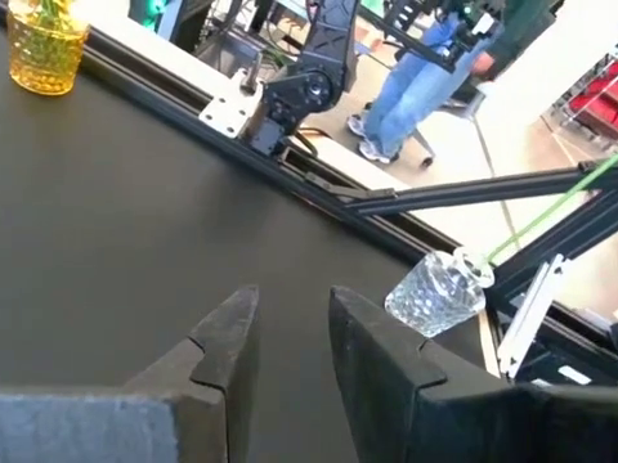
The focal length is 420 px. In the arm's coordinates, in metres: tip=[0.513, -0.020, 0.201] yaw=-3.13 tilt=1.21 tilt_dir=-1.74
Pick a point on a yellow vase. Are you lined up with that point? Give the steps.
Yellow vase: at (46, 48)
Spot straight below the gripper: below the image
Gap right in the image ≈ -0.175 m
Gap up in the image ≈ 0.344 m
Image right, in the arm's axes = (cos(yaw), sin(yaw)) = (cos(-3.13), sin(-3.13)) = (-1.000, -0.012)
Image up, in the arm's axes = (-sin(yaw), cos(yaw)) = (0.012, -1.000)
Move = gap right · image right + gap up · image up = -0.175 · (-1.000, -0.012) + 0.344 · (0.012, -1.000) = (0.179, -0.342) m
New position = tip + move = (0.513, -0.020) + (0.179, -0.342) = (0.692, -0.362) m
Distance to move = √(0.179² + (-0.342)²) = 0.386 m
Lined up (within 0.02 m)? 0.386 ≥ 0.02, so no
